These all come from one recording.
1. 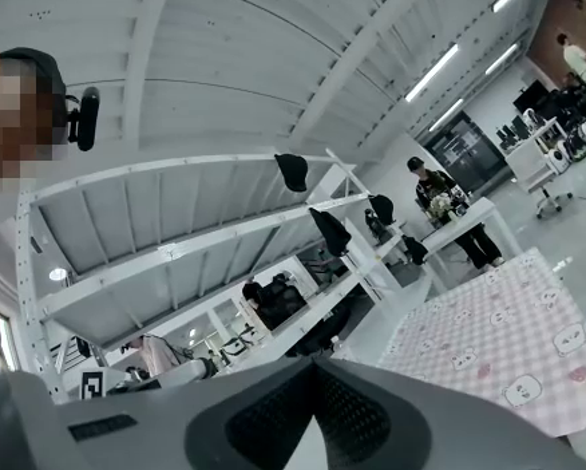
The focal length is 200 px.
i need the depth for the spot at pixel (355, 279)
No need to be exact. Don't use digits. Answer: Ninety centimetres
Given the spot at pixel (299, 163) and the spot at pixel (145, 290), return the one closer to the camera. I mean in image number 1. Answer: The spot at pixel (145, 290)
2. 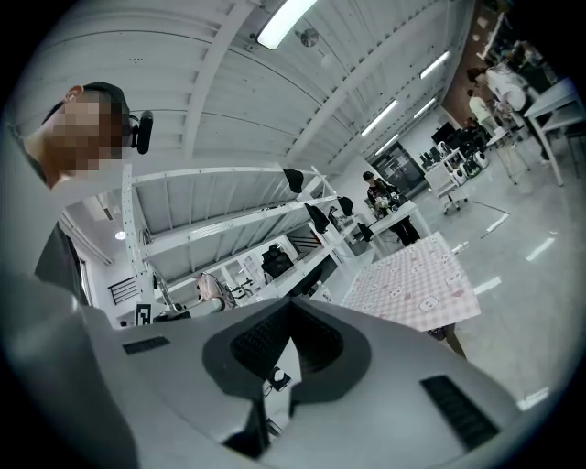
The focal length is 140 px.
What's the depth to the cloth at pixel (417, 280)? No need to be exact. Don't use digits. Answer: Fifty-four centimetres
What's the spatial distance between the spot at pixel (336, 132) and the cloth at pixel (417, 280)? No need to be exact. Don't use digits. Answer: Three hundred forty-three centimetres
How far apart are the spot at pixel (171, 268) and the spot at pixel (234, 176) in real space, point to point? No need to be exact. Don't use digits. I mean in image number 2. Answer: Seventy-nine centimetres
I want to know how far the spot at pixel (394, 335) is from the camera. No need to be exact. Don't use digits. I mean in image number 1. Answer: Eighty centimetres
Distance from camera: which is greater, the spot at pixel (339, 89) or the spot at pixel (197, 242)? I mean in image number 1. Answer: The spot at pixel (339, 89)
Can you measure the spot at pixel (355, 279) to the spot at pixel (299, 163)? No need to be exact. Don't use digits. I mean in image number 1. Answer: Sixty-nine centimetres
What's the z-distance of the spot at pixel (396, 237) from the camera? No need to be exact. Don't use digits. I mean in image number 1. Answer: One hundred forty-one centimetres
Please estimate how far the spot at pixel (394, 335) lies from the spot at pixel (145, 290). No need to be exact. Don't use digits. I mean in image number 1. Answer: One hundred eight centimetres
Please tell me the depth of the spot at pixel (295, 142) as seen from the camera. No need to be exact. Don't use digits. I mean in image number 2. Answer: Two hundred thirty-eight centimetres
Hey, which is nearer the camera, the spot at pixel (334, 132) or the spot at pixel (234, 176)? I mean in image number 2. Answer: The spot at pixel (234, 176)
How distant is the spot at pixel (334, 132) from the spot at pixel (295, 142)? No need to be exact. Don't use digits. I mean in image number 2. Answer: One hundred thirteen centimetres
